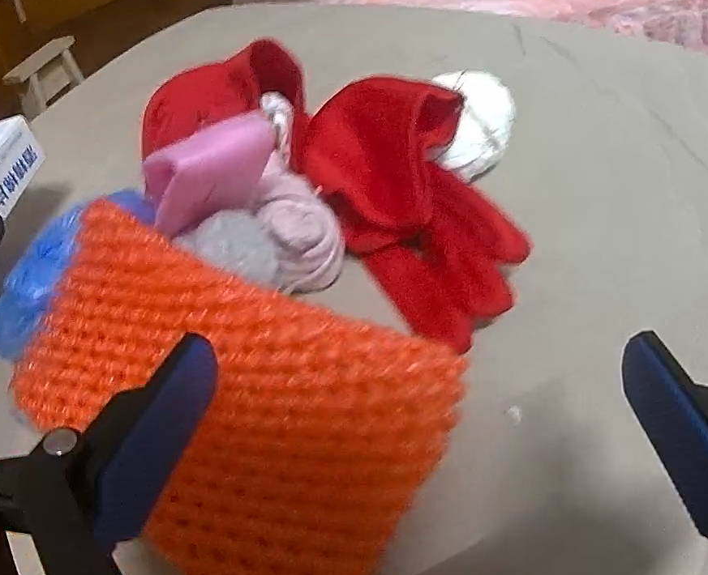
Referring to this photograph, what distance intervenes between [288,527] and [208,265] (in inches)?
3.23

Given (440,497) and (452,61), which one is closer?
(440,497)

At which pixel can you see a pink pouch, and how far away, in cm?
[209,172], 15.3 cm

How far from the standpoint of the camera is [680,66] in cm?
27.9

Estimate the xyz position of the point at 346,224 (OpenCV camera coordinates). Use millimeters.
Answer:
(-3, -25, 201)

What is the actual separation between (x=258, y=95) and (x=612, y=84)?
0.226m

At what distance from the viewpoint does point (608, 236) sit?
0.638 feet

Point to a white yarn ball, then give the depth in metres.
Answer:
(482, 115), 0.204 metres

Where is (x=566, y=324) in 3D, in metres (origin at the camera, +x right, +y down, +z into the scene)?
(0.078, 0.016, 0.172)

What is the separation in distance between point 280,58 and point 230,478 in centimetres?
17.1

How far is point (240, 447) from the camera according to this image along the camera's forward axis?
0.416 feet

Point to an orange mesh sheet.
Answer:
(273, 440)

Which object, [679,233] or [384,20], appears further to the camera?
[384,20]

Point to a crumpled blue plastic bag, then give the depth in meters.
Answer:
[28, 287], 0.179 meters

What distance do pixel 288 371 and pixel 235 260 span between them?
4.8 centimetres

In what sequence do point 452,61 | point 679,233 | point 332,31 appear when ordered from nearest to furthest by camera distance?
point 679,233
point 452,61
point 332,31

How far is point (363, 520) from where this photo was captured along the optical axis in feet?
0.384

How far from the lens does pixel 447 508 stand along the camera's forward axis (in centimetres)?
13.9

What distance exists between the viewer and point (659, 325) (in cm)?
16.1

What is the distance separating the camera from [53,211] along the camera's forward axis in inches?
10.86

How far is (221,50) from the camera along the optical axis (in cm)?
39.7
